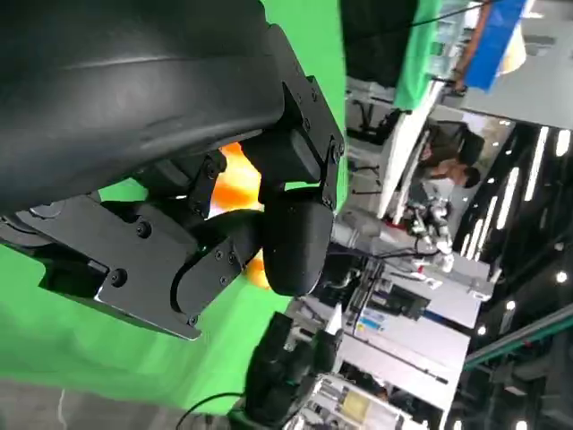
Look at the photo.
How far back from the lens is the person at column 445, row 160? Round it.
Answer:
Around 300 cm
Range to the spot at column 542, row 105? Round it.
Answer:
Around 118 cm
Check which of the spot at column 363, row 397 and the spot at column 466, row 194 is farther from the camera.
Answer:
The spot at column 466, row 194
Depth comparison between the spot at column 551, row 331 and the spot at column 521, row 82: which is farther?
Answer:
The spot at column 551, row 331
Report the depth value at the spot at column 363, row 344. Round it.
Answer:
Around 303 cm
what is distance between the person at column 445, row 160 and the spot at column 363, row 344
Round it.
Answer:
Around 173 cm
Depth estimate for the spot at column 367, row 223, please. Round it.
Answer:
Around 291 cm
